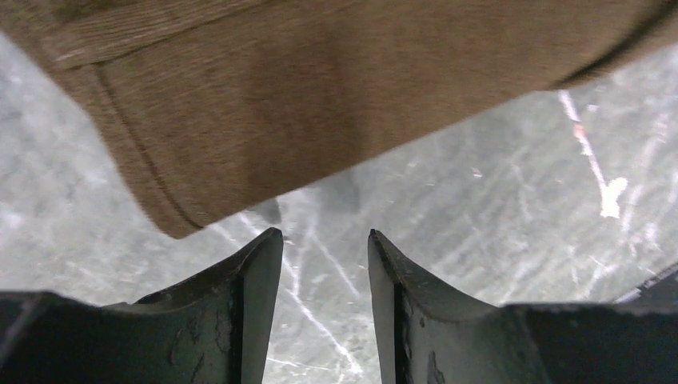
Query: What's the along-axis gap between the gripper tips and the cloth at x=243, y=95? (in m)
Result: 0.008 metres
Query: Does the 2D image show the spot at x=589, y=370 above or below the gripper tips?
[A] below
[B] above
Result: A
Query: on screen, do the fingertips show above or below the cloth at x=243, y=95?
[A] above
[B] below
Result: B
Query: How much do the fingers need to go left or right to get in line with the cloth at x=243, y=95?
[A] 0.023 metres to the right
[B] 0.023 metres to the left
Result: B
